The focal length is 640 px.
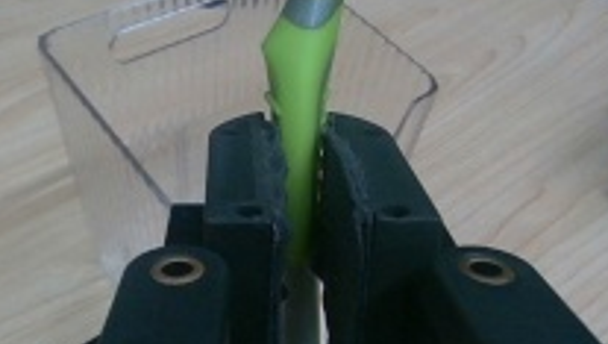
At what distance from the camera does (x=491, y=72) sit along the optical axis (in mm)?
423

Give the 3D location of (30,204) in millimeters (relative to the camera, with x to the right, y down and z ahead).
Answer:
(-134, 16, 300)

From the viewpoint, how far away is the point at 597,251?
0.326 metres

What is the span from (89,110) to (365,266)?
0.436 feet

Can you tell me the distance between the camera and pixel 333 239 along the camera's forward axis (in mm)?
93

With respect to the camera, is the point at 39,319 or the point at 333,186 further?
the point at 39,319

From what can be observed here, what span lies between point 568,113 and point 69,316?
0.308 m

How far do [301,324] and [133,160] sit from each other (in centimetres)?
9.8

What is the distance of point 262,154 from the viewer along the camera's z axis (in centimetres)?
9.4

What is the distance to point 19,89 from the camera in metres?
0.357

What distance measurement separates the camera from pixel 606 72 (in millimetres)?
438

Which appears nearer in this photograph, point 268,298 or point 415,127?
point 268,298

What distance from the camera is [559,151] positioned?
1.231 feet

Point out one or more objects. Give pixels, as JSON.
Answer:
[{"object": "clear plastic box", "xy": [245, 86]}]

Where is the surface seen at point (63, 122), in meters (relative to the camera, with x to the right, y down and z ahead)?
(-0.086, -0.018, 0.218)

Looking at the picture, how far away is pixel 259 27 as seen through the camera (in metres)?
0.279

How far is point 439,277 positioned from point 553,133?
0.339 metres

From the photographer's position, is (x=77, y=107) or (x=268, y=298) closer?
(x=268, y=298)
